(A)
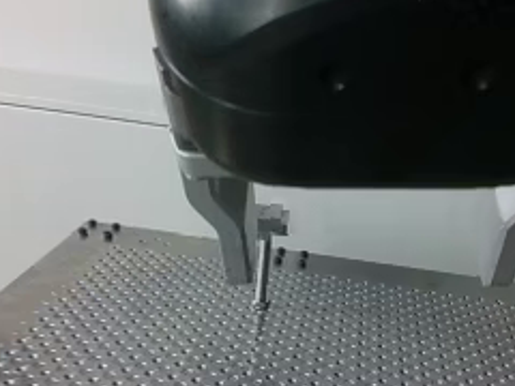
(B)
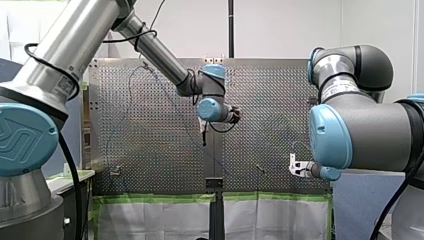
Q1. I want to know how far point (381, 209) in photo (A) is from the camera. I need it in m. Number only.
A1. 1.26

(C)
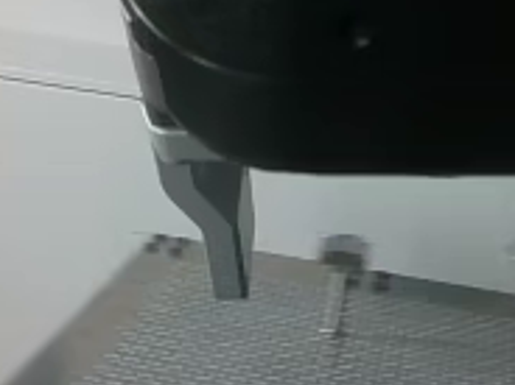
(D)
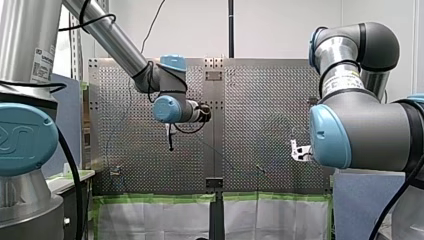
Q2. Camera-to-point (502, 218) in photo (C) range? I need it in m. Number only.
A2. 1.38

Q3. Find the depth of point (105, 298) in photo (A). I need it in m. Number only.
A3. 0.67

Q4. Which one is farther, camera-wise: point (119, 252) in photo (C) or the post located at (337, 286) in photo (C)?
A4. point (119, 252) in photo (C)

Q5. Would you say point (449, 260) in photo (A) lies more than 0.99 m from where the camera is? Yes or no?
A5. Yes.

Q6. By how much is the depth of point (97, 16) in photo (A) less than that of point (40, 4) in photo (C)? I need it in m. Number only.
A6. 0.23

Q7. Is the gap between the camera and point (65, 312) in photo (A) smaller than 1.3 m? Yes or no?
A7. Yes.

